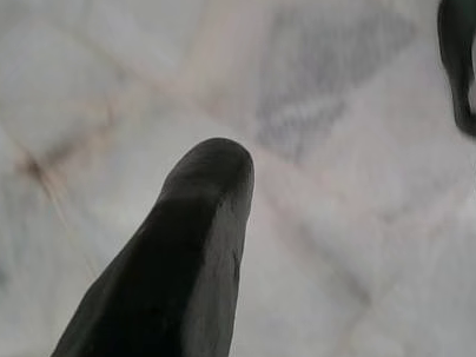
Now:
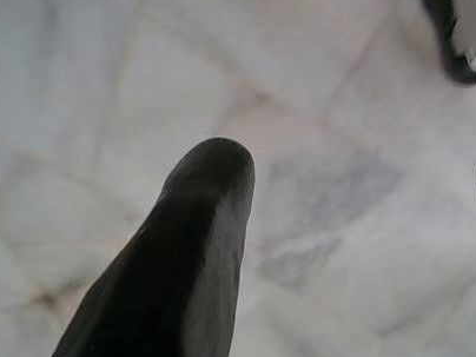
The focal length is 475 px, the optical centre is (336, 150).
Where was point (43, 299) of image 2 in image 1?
[29, 169]
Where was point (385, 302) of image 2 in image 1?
[392, 179]
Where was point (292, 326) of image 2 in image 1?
[290, 206]
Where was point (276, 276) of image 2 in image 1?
[275, 146]
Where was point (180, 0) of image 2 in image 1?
out of view
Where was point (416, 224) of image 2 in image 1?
[429, 88]
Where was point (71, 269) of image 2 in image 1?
[59, 135]
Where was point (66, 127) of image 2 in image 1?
out of view
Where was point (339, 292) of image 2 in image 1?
[342, 167]
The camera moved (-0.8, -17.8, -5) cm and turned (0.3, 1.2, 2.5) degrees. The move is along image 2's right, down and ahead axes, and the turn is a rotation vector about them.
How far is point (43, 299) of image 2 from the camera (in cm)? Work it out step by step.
In image 1: (29, 169)
Lens distortion: too large to triangulate
Depth by eye ≈ 73.5 cm
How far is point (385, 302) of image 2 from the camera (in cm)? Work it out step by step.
In image 1: (392, 179)
Lens distortion: small
Corrected for the turn = (392, 179) rotated by (-0.3, -1.2, -2.5) degrees = (383, 179)
Disparity in y = 179 − 302 = -123 px
Pixels from centre = 179 − 150 = 29 px
Depth = (focal length × move down − pixels from centre × move ahead) ÷ disparity = (475 × (-17.8) − 29 × (-5)) ÷ (-123) = (-8455 − (-145)) ÷ (-123) = -8310 ÷ (-123) = 67.6 cm
